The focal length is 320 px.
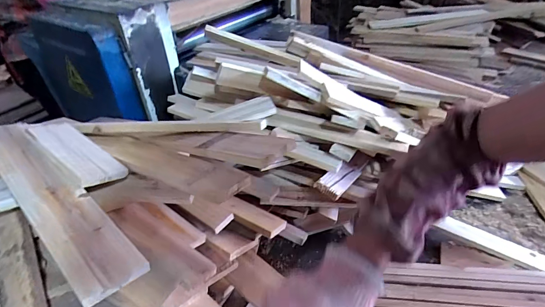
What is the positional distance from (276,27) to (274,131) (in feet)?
2.00

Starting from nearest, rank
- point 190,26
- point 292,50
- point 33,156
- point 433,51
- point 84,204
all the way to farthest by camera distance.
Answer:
point 84,204 → point 33,156 → point 292,50 → point 190,26 → point 433,51

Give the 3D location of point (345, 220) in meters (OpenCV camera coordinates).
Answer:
(0.153, 0.141, 0.674)

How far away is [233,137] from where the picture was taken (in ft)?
1.61

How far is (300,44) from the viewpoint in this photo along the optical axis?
2.489 ft

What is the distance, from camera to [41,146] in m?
0.48

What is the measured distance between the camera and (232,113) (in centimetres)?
64.9

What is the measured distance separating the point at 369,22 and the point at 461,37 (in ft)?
1.20

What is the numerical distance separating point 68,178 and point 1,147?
5.82 inches

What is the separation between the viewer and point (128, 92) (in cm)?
78.8

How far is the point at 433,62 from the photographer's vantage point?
1258 mm

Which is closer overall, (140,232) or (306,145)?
(140,232)

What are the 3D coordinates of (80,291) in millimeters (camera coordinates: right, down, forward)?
(-191, 138, 313)

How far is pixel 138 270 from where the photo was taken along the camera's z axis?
34.3cm

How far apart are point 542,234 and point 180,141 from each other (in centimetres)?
77.7

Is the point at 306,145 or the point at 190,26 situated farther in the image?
the point at 190,26

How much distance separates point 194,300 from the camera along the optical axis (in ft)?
1.52

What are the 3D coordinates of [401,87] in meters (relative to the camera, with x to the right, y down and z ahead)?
(0.294, -0.150, 0.739)

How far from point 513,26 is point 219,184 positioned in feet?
5.04

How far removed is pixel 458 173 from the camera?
35.9cm

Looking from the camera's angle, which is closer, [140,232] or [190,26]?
[140,232]

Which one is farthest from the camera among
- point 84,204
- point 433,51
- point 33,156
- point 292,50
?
point 433,51

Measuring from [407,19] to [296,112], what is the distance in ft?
3.28
